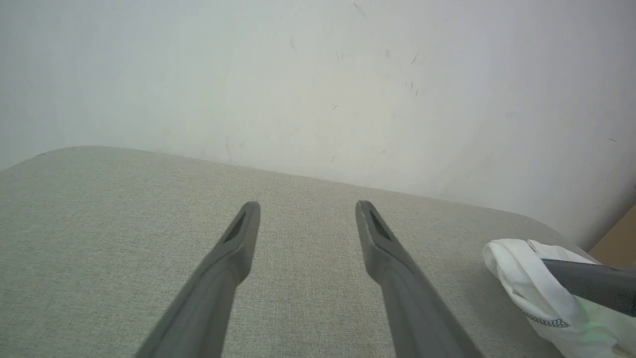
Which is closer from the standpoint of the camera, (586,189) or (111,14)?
(111,14)

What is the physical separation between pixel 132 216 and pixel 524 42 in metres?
0.80

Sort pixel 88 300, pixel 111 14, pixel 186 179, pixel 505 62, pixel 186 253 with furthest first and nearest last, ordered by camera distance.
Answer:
pixel 505 62 → pixel 111 14 → pixel 186 179 → pixel 186 253 → pixel 88 300

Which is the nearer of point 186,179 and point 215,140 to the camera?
point 186,179

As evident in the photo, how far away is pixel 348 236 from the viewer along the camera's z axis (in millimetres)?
319

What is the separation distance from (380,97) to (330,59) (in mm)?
143

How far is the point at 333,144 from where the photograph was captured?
2.019 feet

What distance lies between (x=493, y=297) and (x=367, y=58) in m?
0.47

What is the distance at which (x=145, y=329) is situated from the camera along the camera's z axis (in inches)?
7.08

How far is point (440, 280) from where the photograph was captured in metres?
0.28

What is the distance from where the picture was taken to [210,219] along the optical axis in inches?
11.75

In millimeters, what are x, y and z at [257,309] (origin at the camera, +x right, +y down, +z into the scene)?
(-49, 116, 209)

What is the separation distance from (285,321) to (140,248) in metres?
0.16

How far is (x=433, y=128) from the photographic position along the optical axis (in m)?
0.61

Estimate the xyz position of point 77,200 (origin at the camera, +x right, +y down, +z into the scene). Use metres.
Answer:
(-0.287, 0.031, 0.287)

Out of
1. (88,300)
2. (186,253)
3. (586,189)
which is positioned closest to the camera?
(88,300)

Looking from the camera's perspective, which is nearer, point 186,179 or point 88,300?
point 88,300

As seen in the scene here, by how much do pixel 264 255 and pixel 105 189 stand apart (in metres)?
0.24

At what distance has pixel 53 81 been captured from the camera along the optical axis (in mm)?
505

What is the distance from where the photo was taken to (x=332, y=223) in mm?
336

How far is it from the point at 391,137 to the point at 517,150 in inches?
14.44

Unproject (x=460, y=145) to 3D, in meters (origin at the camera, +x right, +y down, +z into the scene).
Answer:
(0.382, -0.075, 0.635)

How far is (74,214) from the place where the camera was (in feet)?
0.87
